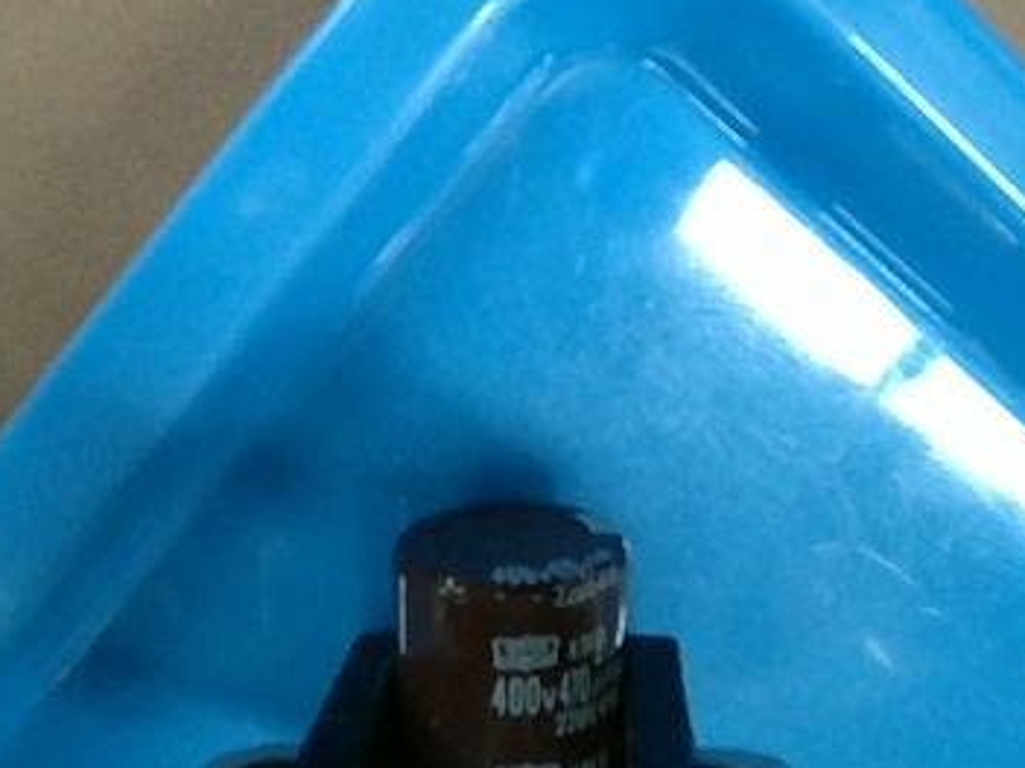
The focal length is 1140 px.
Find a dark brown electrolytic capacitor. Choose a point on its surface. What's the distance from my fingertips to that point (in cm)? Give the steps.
Where the fingertips would meet: at (513, 744), depth ~ 16.4 cm
Dark brown electrolytic capacitor: at (512, 588), depth ~ 12.4 cm
Forward = object depth - fingertip depth = 12.4 - 16.4 = -4.0 cm
Right of the fingertips ~ 0.2 cm
Down from the fingertips ~ -3.2 cm
Distance = sqrt(forward**2 + right**2 + down**2) = sqrt((-4.0)**2 + 0.2**2 + (-3.2)**2) = 5.1 cm
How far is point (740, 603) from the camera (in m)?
0.16
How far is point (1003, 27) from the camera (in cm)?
15.6
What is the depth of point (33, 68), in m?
0.14
